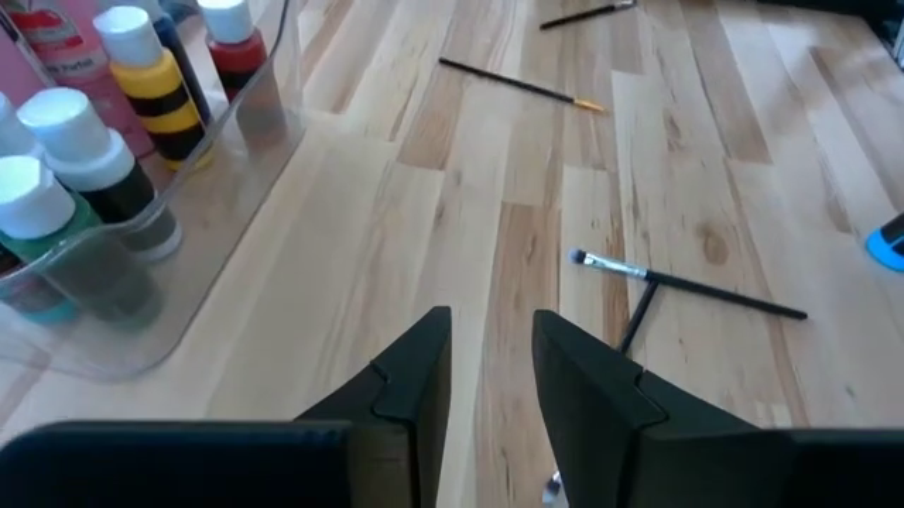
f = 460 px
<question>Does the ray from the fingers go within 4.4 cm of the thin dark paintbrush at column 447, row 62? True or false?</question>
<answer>False</answer>
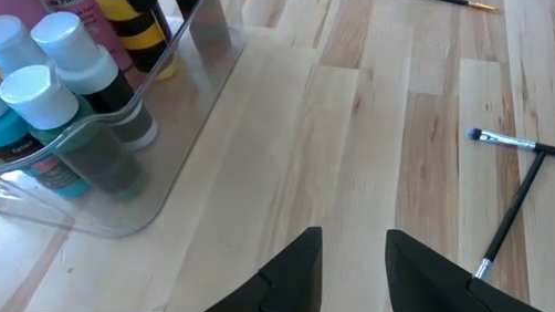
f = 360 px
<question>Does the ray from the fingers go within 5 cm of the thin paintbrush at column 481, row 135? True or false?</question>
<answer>False</answer>
